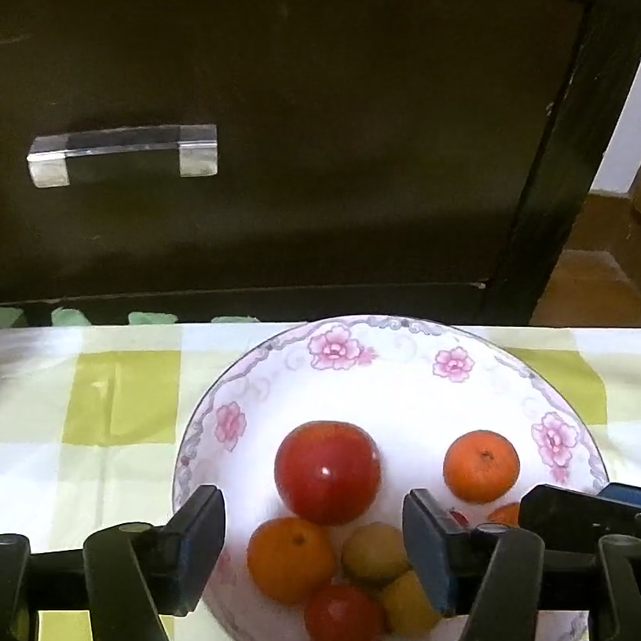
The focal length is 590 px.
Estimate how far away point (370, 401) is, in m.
0.28
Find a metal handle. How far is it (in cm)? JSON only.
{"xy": [50, 155], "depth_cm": 24.0}
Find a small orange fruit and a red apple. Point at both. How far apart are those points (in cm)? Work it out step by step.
Small orange fruit: pixel (482, 464), depth ≈ 23.9 cm
Red apple: pixel (325, 460), depth ≈ 22.0 cm
Gap in the image plane ≈ 6.7 cm
Depth gap = 23.9 - 22.0 = 1.9 cm
Straight-line distance = √(gap in the image plane² + depth gap²) = √(6.7² + 1.9²) = 7.0 cm
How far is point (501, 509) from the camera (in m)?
0.23
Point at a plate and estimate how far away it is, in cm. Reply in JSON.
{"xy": [417, 386], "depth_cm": 28.8}
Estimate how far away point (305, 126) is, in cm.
27.7
